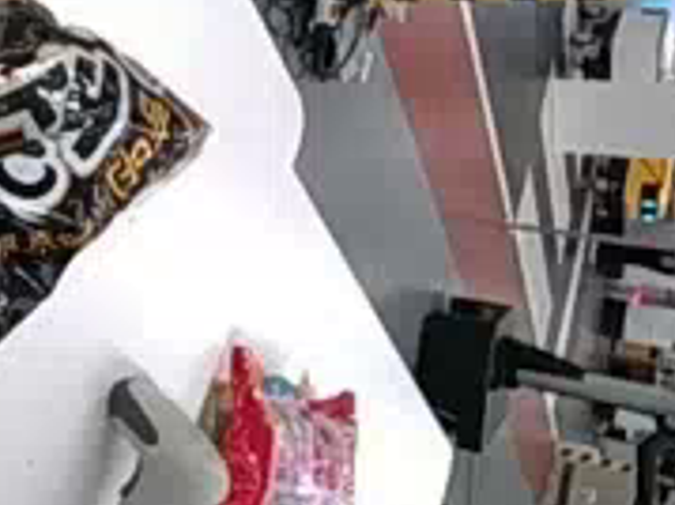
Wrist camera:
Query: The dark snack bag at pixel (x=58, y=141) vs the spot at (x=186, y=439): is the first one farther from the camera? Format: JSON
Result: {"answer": false}
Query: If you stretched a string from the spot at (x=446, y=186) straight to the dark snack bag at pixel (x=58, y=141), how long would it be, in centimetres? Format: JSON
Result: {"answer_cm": 412.6}
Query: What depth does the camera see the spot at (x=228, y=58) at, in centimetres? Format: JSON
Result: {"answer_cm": 62.8}
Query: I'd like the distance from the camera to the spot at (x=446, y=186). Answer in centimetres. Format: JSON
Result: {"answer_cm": 432.0}
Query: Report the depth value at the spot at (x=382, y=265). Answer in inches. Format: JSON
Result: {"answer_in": 140.2}
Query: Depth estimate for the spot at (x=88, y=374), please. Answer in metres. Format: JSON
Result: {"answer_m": 0.516}
